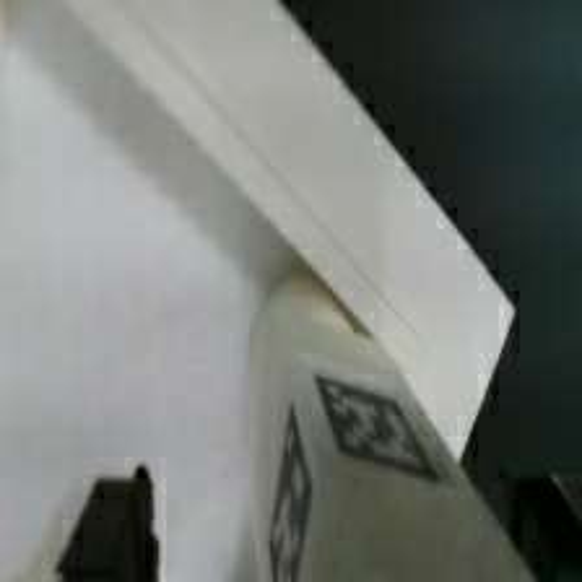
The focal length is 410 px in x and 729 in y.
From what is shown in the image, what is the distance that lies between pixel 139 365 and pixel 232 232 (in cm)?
3.8

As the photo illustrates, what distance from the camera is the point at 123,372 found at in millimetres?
130

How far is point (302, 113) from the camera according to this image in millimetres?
102

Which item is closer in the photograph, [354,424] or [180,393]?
[354,424]

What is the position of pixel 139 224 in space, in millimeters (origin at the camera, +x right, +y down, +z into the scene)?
(-47, -11, 125)

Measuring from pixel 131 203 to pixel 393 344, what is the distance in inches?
3.18

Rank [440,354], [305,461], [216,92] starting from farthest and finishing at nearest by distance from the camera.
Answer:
[440,354] > [216,92] > [305,461]

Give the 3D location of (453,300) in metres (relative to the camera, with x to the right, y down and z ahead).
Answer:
(0.046, 0.002, 0.118)

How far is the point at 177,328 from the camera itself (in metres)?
0.131

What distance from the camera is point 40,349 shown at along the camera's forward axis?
125mm

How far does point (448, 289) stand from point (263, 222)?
0.057m

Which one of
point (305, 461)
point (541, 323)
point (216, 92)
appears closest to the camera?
point (305, 461)

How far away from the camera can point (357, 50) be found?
0.433ft

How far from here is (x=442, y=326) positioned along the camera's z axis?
11.9 centimetres

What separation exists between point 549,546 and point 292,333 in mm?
54

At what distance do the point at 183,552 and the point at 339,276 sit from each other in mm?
80

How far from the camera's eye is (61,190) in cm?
11.9

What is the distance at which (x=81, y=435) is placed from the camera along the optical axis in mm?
131

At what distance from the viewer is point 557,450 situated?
0.560ft

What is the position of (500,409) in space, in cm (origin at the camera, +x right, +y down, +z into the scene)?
(8.0, 2.7, 16.2)

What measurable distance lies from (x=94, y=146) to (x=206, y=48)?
0.147 ft

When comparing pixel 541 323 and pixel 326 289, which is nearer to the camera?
pixel 326 289

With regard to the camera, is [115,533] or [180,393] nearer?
[115,533]
